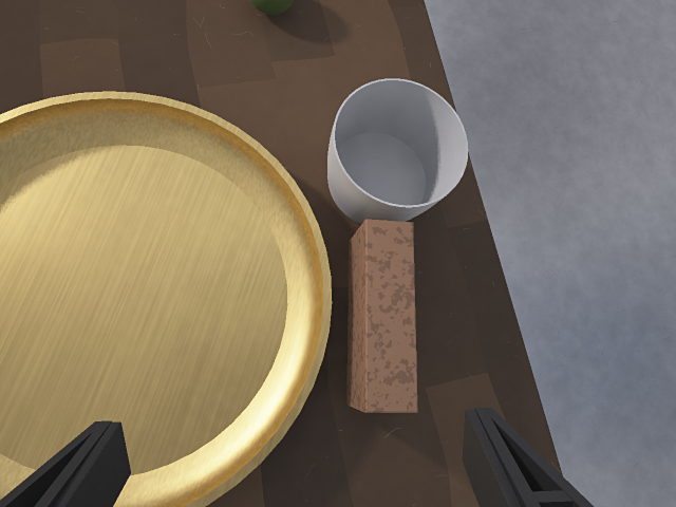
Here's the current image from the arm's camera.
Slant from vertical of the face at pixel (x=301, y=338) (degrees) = 56
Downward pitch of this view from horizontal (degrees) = 73
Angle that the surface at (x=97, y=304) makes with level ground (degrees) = 0
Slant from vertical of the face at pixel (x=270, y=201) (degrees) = 60
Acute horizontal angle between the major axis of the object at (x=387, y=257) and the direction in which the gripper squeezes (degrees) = 87
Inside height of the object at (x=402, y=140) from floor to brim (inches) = 2
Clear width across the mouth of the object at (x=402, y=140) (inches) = 3
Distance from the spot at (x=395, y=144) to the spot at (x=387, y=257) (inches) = 4
